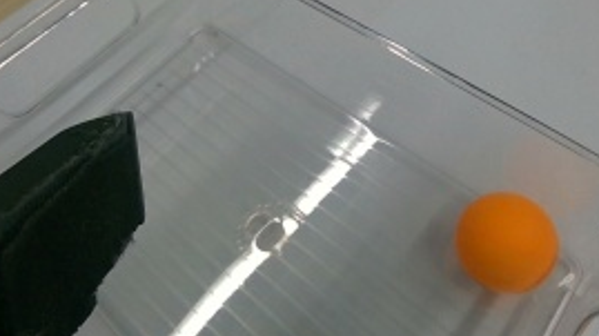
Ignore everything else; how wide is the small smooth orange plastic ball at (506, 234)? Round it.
Looks like 4 centimeters.

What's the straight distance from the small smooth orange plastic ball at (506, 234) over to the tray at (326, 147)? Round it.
approx 10 centimeters

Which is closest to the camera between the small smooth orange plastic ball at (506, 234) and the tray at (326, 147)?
The small smooth orange plastic ball, I think.

